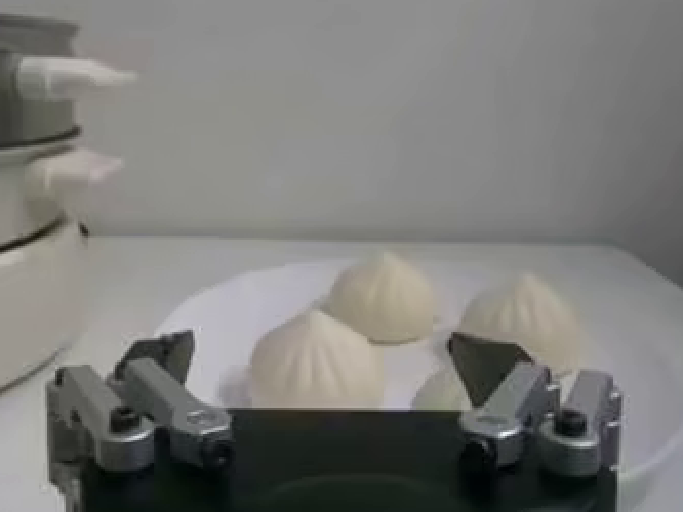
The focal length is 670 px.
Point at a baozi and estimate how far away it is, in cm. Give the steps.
Location: (417, 330)
Edges: (343, 272), (433, 329)
Size in pixels = sqrt((433 - 343)^2 + (329 - 272)^2) = 107 px
Real size: about 7.3 cm
Depth = focal length * real size / size in pixels = 670 * 7.3 / 107 = 45.7 cm
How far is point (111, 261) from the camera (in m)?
0.619
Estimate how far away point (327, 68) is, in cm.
68.3
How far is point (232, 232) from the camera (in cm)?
71.7
